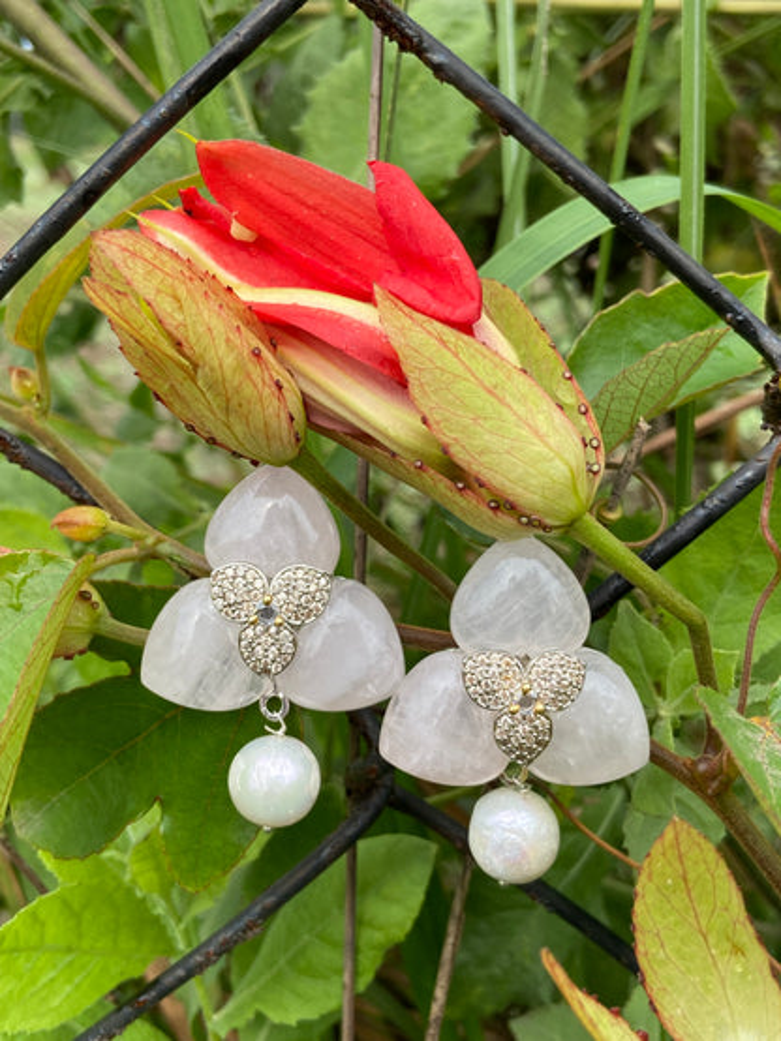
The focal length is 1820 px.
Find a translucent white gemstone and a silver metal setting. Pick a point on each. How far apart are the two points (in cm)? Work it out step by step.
Translucent white gemstone: pixel (520, 603), depth ≈ 22.9 cm
Silver metal setting: pixel (522, 696), depth ≈ 22.8 cm
Offset across the image ≈ 1.2 cm
Depth offset = 22.9 - 22.8 = 0.1 cm
Distance = sqrt(offset across the image^2 + depth offset^2) = sqrt(1.2^2 + 0.1^2) = 1.2 cm
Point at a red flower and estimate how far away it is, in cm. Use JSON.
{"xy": [348, 336], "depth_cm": 21.7}
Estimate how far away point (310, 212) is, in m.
0.221
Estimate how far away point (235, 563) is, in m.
0.234
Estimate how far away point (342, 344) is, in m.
0.217
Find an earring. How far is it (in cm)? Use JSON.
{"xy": [273, 636], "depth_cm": 23.0}
